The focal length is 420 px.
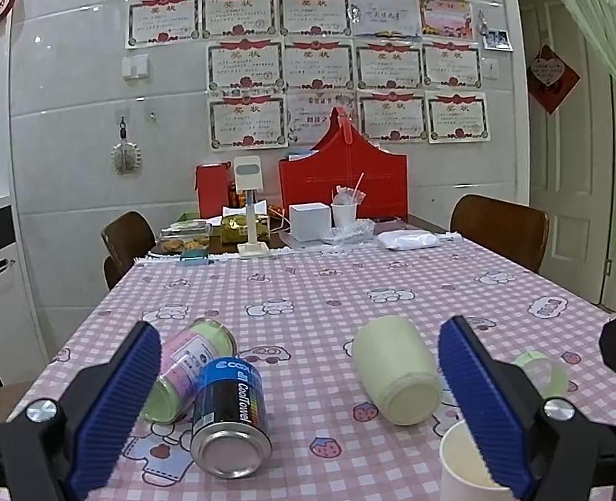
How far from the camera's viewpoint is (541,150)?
2196mm

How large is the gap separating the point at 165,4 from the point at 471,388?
1565 mm

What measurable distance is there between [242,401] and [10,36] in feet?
5.487

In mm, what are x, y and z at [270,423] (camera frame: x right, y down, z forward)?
(-35, 171, 384)

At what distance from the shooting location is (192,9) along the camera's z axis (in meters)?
1.262

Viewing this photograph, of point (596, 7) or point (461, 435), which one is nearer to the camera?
point (461, 435)

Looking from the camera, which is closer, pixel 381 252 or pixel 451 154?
pixel 381 252

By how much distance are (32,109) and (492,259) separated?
160.0 cm

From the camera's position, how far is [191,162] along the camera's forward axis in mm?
1404

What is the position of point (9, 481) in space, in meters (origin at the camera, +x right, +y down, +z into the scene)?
(-0.052, 0.043, 0.051)

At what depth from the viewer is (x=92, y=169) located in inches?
53.40

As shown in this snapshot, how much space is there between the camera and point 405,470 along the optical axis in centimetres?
30.9

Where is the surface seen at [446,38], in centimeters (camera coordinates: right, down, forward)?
(55.1, -81.3, 140.8)

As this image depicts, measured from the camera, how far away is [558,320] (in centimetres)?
53.5

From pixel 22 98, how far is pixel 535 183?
273.3cm

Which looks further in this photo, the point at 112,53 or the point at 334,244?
the point at 112,53

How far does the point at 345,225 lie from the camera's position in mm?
1122

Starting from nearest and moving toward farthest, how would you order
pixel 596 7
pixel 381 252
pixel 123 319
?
pixel 123 319, pixel 381 252, pixel 596 7

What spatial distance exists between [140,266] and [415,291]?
60.5 cm

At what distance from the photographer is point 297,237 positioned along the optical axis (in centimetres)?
111.5

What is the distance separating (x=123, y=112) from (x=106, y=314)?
0.964 meters

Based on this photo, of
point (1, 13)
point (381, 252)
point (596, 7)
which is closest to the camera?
point (381, 252)

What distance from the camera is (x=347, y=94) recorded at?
1.418 m
